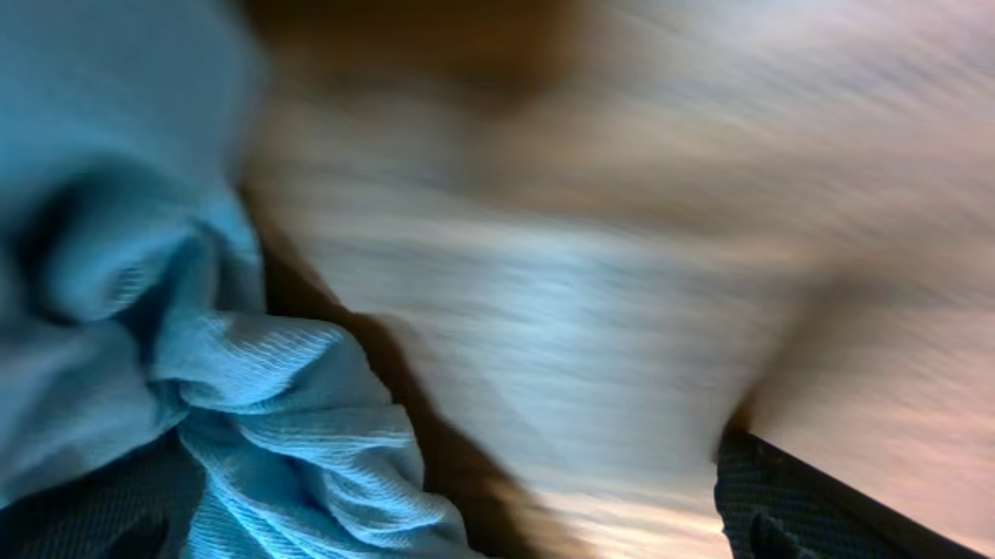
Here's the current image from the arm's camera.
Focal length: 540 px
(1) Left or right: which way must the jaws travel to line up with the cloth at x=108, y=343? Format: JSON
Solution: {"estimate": "left"}
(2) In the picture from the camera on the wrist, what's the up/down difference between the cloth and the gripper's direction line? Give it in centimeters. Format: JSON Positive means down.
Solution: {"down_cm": -2.9}
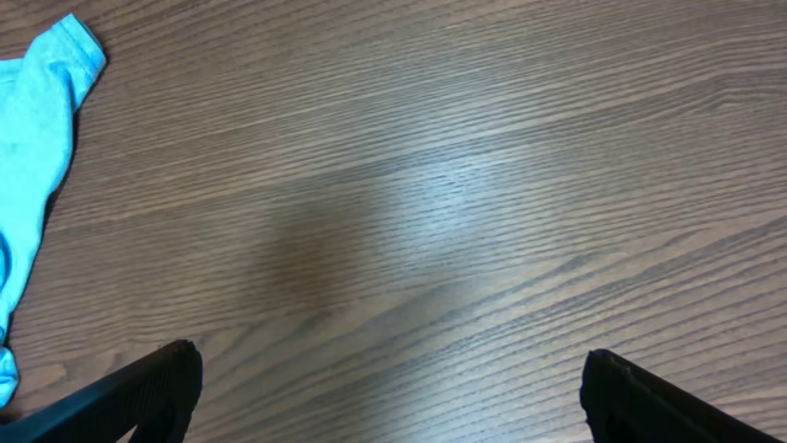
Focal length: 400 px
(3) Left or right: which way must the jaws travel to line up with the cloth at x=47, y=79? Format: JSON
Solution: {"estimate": "left"}
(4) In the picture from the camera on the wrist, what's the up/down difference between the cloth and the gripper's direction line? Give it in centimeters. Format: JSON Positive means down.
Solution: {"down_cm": -4.3}
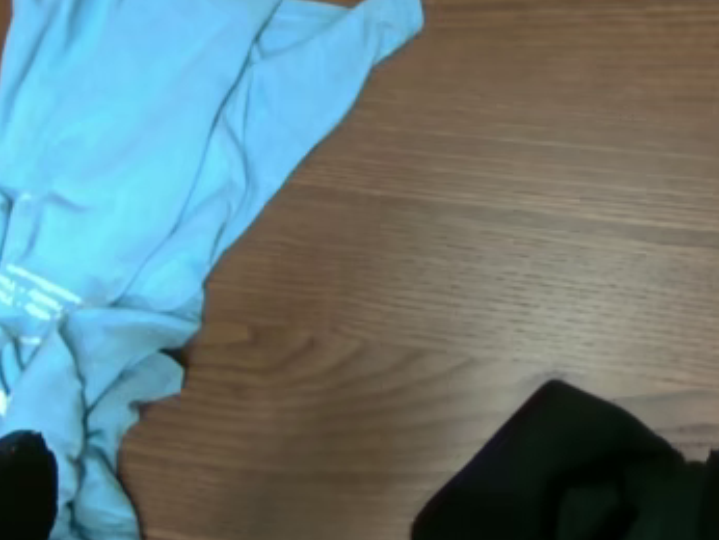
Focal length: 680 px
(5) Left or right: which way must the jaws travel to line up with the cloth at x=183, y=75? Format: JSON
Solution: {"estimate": "left"}
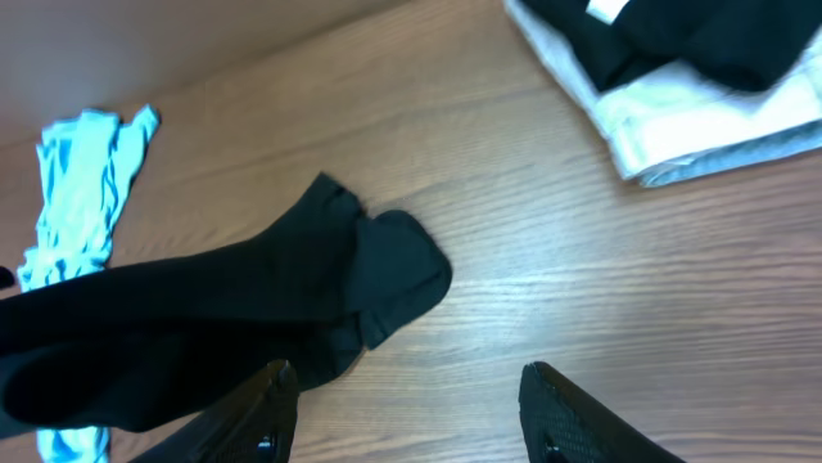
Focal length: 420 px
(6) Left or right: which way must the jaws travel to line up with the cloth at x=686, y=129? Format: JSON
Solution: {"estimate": "right"}
